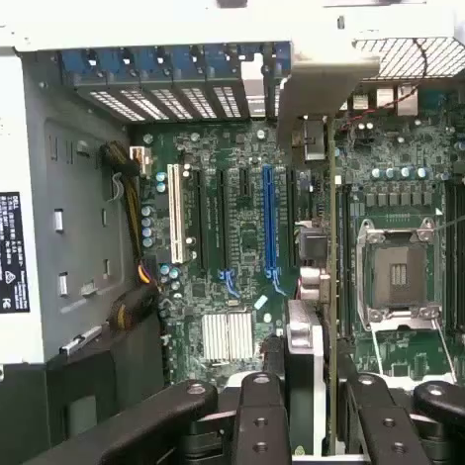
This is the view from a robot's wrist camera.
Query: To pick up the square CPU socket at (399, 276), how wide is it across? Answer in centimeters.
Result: Something like 5 cm.
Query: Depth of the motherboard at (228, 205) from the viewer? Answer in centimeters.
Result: Depth: 36 cm.
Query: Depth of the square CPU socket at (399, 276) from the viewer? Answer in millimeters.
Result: About 361 mm.
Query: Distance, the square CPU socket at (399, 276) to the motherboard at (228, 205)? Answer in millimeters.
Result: Roughly 171 mm in a straight line.
